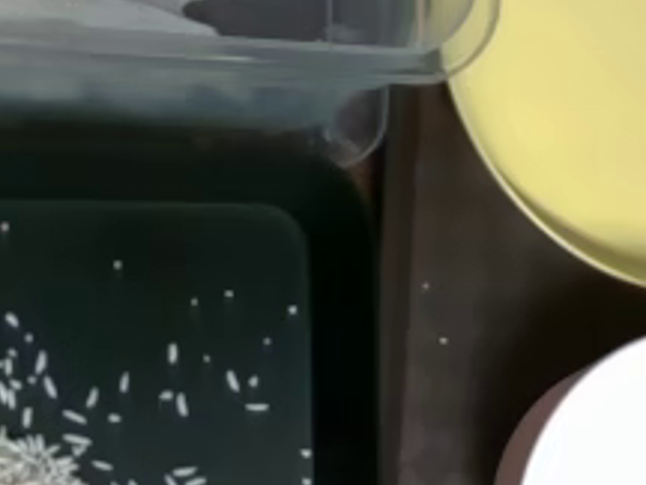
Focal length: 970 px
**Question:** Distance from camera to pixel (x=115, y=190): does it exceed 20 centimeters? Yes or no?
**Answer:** Yes

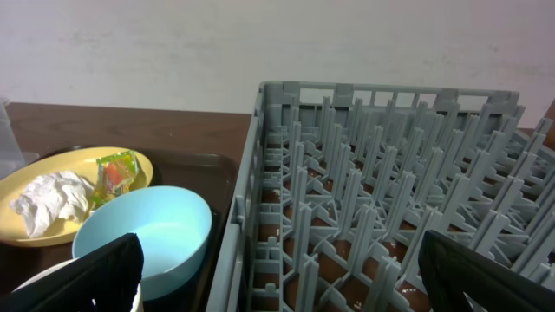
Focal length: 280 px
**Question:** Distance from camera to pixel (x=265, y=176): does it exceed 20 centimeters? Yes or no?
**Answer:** Yes

